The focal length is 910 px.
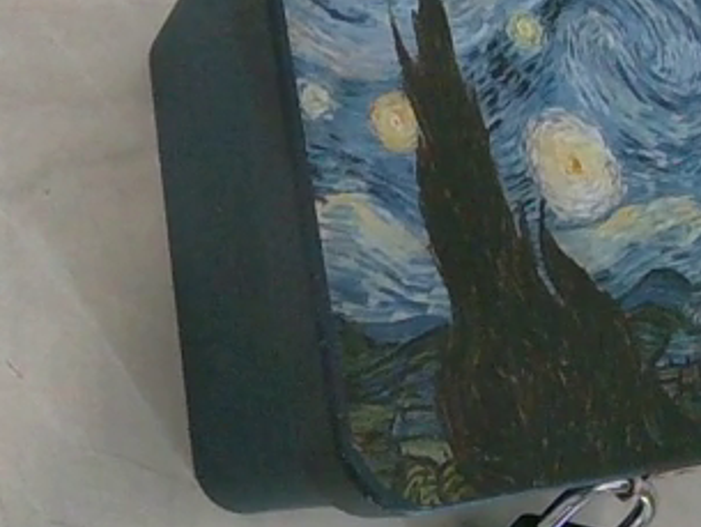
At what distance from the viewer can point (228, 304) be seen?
0.178 meters

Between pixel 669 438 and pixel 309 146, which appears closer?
pixel 309 146

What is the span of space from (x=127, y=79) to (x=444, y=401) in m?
0.122

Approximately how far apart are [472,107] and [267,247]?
0.047 meters

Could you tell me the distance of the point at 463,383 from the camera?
0.153 m

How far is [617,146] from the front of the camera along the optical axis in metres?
0.187

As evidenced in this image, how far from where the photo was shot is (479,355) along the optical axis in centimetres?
15.7

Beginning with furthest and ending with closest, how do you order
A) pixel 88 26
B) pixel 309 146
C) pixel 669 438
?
pixel 88 26 → pixel 669 438 → pixel 309 146

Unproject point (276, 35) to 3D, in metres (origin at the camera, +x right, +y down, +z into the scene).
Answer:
(-0.013, -0.039, 0.155)

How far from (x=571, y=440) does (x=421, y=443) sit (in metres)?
0.031

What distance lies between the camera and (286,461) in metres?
0.157

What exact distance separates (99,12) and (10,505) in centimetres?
12.1

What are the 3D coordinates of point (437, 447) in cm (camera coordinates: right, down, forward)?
(1.4, 3.0, 14.8)

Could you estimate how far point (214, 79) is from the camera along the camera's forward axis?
0.180m

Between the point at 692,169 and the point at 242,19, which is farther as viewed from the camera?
the point at 692,169

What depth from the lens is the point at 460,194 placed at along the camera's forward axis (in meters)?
0.164

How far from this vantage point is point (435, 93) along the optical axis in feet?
0.550

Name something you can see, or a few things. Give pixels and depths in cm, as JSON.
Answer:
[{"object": "thin silvery shackle", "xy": [564, 509], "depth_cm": 20.6}]
